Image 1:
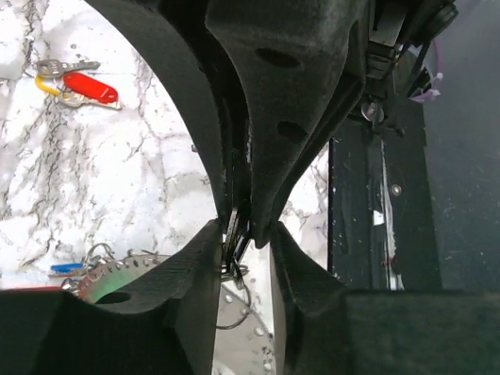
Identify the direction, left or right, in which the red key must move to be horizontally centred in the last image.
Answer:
Right
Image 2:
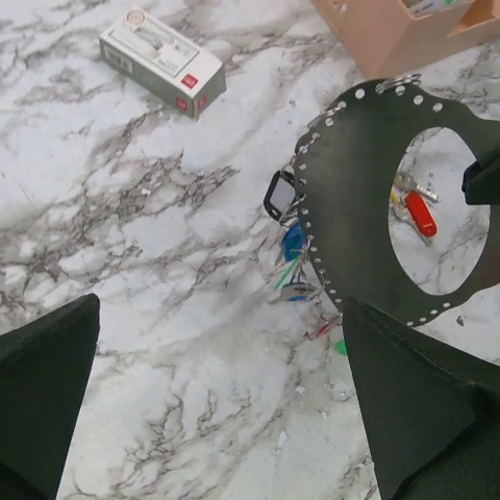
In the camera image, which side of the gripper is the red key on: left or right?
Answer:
Right
